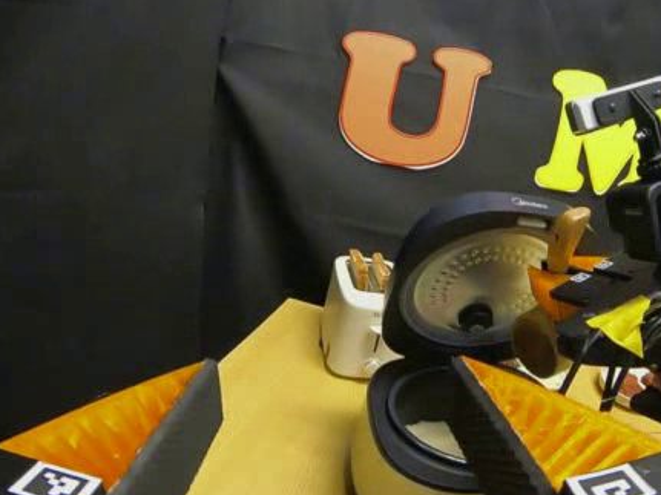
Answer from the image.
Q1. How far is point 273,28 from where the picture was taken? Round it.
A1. Around 0.92m.

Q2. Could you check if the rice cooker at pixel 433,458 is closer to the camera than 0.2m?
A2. No.

